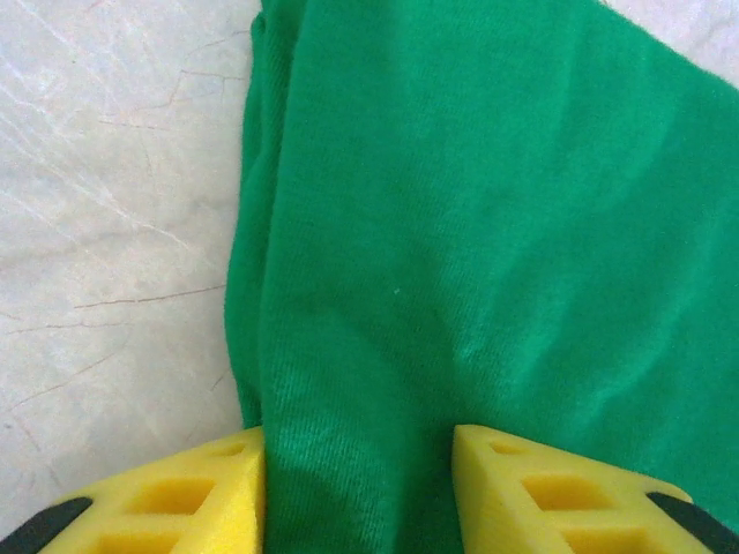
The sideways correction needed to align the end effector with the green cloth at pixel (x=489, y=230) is 30 millimetres right.
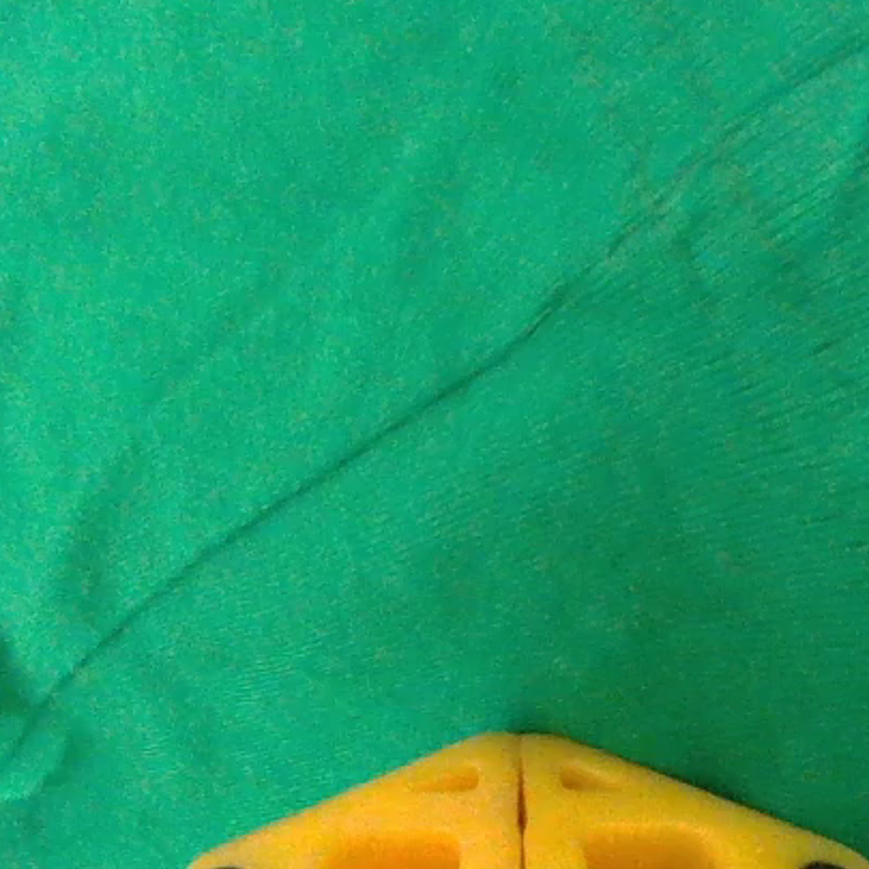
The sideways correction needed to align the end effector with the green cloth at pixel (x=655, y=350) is 11 millimetres right.
